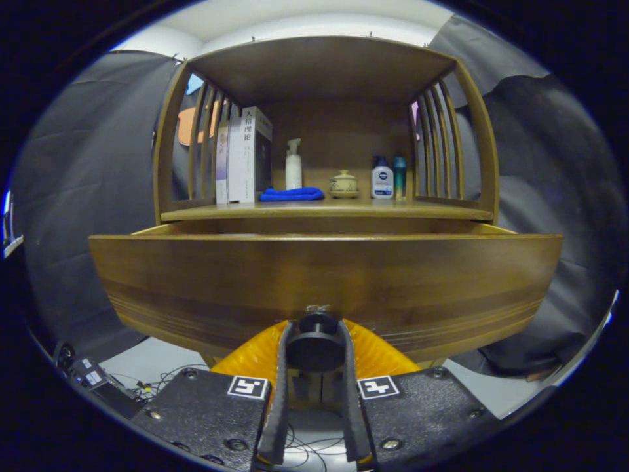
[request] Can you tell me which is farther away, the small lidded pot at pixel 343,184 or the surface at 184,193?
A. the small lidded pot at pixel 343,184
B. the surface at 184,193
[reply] B. the surface at 184,193
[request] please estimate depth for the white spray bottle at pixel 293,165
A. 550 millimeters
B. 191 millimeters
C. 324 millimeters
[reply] A. 550 millimeters
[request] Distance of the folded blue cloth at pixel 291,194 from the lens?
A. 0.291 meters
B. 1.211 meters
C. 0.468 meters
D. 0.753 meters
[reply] C. 0.468 meters
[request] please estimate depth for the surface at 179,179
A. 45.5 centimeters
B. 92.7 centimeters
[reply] B. 92.7 centimeters
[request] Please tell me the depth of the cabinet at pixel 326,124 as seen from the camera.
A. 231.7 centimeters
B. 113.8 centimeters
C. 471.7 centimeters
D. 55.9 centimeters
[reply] D. 55.9 centimeters
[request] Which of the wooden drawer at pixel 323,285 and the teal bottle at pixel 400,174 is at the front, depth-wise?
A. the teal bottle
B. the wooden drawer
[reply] B. the wooden drawer
